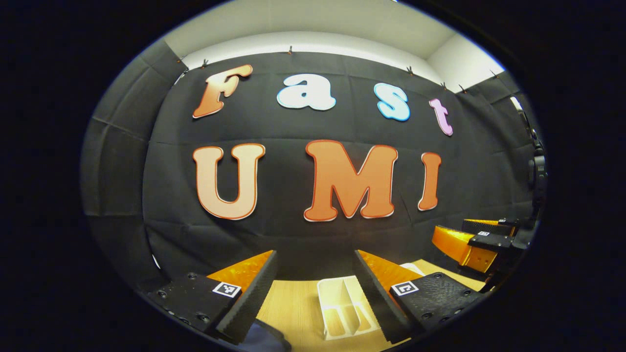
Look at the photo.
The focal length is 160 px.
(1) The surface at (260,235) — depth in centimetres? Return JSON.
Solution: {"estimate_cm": 56}
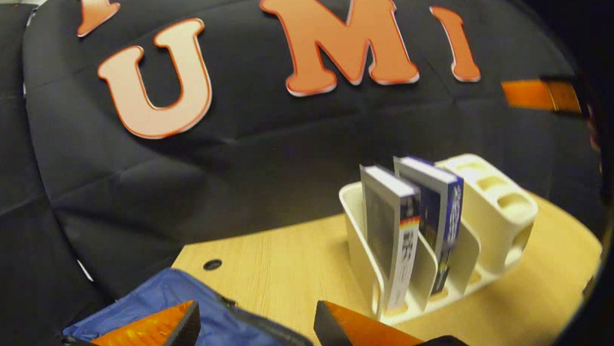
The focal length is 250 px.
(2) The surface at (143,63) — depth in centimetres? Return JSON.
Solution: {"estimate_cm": 47}
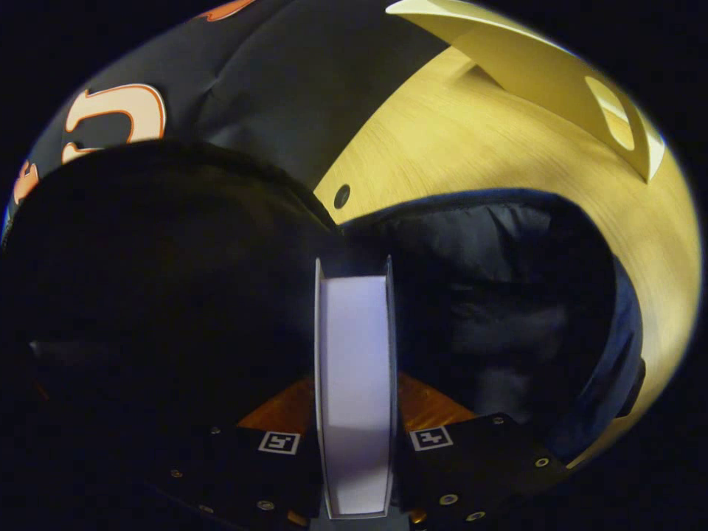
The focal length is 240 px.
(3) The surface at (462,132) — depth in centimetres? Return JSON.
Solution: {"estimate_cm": 23}
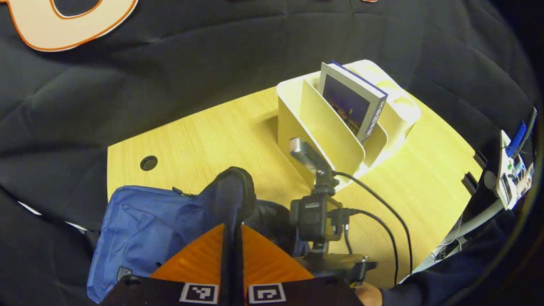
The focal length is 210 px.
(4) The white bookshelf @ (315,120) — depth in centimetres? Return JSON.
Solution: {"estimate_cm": 54}
